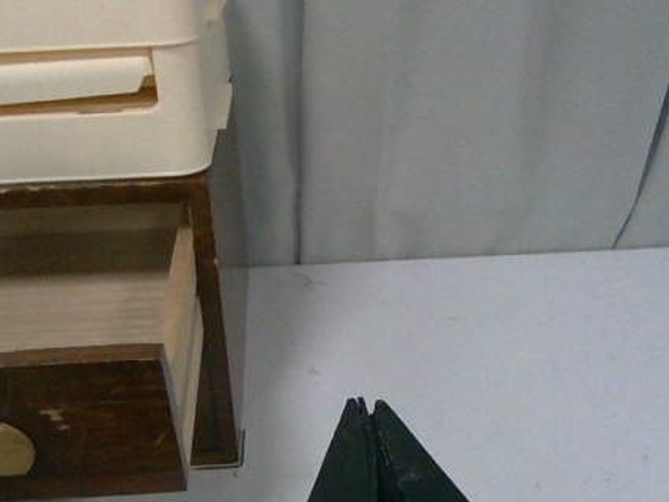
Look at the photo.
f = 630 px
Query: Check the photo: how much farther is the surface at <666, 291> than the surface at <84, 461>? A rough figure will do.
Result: 41 centimeters.
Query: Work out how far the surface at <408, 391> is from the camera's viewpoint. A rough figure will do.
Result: 51 centimeters.
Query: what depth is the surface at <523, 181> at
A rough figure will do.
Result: 64 centimeters.
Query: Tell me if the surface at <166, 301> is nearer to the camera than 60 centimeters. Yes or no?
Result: Yes.
